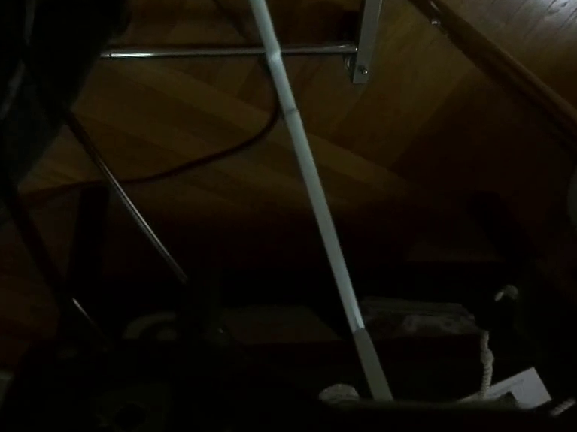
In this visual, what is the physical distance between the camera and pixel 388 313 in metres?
1.022

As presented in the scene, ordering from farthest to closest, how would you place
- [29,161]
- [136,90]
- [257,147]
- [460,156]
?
[460,156]
[257,147]
[136,90]
[29,161]

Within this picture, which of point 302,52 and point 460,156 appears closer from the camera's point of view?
point 302,52

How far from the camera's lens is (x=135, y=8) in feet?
2.849

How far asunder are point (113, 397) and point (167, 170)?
96.1cm

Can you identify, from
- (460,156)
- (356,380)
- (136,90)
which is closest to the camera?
(356,380)

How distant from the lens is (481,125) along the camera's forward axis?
1.118m

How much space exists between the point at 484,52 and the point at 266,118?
54.2 cm

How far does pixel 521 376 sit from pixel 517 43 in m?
0.595

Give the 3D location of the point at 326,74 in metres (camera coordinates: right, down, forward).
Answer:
(0.067, -0.254, 0.992)

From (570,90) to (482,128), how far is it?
18.9cm

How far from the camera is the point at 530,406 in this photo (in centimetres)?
95.2

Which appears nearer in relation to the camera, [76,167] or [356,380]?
[356,380]

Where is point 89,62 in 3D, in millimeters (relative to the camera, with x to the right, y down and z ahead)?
(-277, -213, 753)

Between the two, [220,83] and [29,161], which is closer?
[29,161]

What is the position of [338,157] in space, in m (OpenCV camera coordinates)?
(0.098, -0.116, 1.097)

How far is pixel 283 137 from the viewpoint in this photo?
1048 millimetres

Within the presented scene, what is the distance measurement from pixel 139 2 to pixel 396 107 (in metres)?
0.498

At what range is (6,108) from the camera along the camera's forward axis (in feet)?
1.788

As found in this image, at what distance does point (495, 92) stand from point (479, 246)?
38.5 centimetres

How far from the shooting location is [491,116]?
3.646 ft

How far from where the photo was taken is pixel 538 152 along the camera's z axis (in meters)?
1.188

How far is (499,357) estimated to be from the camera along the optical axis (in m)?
0.879
